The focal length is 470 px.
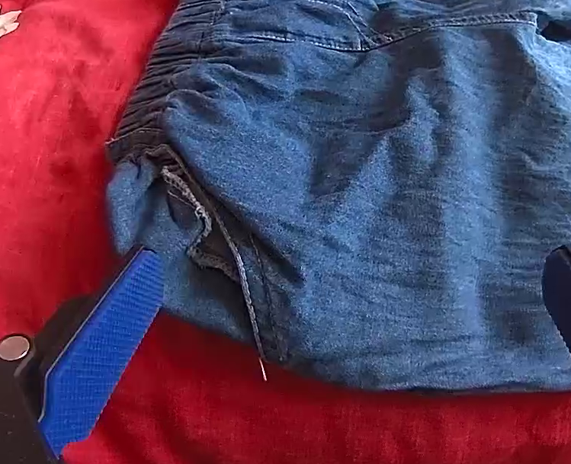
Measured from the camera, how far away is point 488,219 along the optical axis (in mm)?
189

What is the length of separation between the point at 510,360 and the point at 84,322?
0.505 ft

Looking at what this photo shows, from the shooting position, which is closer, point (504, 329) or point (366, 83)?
point (504, 329)

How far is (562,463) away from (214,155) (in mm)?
211

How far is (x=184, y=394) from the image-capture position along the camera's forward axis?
0.184 m

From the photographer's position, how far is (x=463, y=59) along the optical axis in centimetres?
21.1

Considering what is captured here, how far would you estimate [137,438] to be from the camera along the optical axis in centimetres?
18.7

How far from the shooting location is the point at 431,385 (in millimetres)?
164

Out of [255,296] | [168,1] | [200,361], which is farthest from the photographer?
[168,1]

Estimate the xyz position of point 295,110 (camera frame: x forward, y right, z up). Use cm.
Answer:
(21.5, 0.4, 5.7)

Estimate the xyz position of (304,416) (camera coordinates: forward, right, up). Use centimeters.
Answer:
(18.2, 0.6, -7.6)

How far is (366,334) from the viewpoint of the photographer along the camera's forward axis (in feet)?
0.537

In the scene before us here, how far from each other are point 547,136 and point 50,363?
0.221 meters

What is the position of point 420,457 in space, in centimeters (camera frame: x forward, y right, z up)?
(17.9, 5.2, -9.9)

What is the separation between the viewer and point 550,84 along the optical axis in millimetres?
203

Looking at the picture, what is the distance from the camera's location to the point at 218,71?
8.07 inches

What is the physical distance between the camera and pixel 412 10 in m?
0.237

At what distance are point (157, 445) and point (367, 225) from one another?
0.133 m

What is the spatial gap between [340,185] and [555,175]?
10.6 cm

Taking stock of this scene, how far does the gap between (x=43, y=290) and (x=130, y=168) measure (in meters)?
0.071

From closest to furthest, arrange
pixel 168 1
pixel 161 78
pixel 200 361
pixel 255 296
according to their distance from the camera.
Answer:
1. pixel 255 296
2. pixel 200 361
3. pixel 161 78
4. pixel 168 1

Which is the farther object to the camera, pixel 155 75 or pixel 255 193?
pixel 155 75
